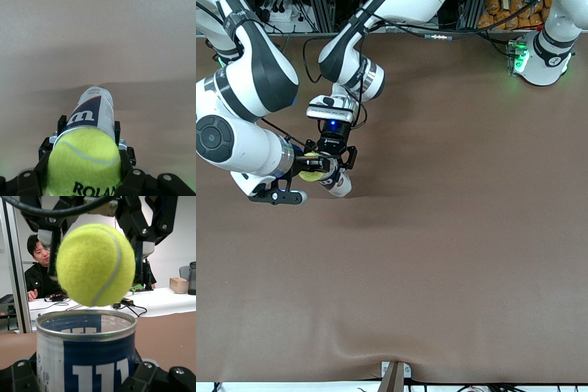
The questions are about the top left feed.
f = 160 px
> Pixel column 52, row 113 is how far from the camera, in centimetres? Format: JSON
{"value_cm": 44.1}
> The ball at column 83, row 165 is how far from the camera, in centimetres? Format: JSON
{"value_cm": 11.2}
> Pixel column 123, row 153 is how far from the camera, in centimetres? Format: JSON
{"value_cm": 14.3}
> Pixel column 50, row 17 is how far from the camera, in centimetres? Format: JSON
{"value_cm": 33.8}
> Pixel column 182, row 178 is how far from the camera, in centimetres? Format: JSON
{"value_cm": 47.4}
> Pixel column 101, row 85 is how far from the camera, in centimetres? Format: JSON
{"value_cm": 38.6}
